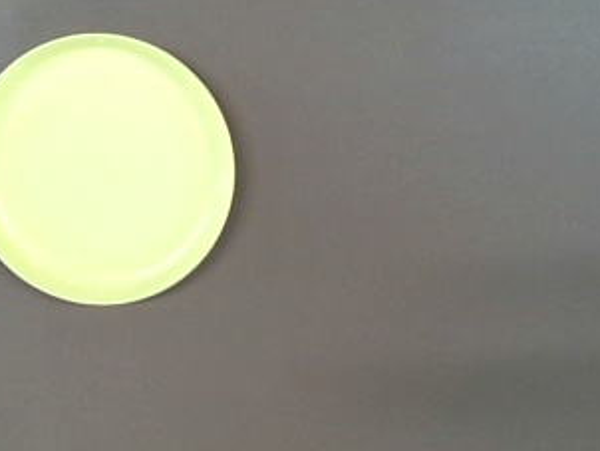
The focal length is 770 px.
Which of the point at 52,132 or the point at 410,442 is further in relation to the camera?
the point at 410,442

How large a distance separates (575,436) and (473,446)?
74 mm

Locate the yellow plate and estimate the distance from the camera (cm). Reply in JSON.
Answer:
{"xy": [100, 167], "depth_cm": 52.1}

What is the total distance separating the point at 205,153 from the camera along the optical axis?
20.68 inches

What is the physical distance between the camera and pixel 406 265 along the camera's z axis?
1.821ft

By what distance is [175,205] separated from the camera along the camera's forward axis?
1.737 feet

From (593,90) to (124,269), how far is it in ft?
1.125

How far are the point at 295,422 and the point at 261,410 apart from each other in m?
0.026

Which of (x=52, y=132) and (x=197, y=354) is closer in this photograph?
(x=52, y=132)

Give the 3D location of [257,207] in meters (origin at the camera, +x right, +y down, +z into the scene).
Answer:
(-0.031, -0.012, 0.540)

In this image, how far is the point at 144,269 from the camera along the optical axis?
532 mm

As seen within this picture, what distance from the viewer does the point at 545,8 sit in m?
0.539

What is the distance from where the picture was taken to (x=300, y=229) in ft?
1.787

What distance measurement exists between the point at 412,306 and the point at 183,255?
0.547 feet

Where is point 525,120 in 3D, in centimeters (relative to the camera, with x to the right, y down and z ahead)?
(15.1, -7.1, 54.8)

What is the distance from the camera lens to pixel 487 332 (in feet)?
1.862

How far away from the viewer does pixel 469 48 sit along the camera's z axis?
1.765 feet

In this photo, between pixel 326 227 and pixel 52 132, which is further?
pixel 326 227
